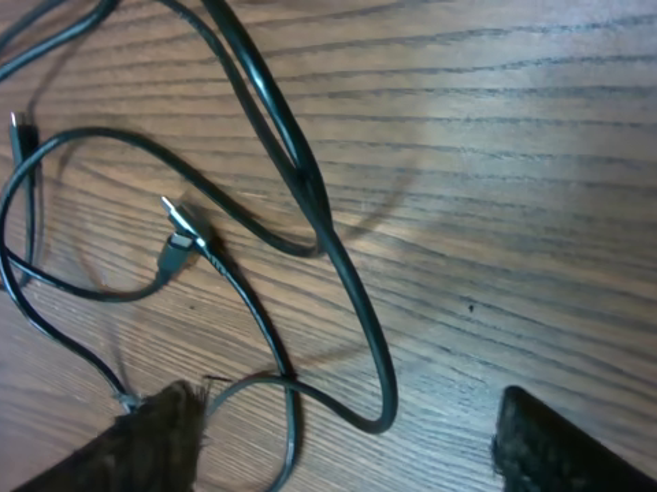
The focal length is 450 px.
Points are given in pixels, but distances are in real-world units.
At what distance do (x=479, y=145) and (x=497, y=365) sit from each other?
0.079 m

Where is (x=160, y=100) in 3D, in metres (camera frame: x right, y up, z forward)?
(-0.074, 0.065, 0.201)

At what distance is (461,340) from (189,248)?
123mm

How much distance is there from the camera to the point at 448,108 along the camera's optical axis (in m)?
0.142

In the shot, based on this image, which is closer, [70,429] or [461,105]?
[461,105]

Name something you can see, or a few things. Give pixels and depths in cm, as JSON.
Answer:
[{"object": "silver-tipped plug", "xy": [179, 237], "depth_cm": 20.2}]

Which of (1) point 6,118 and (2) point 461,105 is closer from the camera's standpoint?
(2) point 461,105

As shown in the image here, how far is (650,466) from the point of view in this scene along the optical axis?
0.140 metres

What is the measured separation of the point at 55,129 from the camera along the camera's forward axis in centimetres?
24.1

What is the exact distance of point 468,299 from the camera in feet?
0.512

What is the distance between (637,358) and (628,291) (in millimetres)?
23

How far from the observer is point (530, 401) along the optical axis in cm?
8.1

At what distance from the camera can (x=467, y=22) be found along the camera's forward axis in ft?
0.436

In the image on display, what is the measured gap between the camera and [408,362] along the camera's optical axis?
0.574 ft

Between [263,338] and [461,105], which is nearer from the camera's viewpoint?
[461,105]

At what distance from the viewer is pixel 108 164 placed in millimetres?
228

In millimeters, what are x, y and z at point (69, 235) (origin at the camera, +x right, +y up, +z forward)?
(-147, 6, 260)

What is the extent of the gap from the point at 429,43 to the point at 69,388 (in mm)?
310
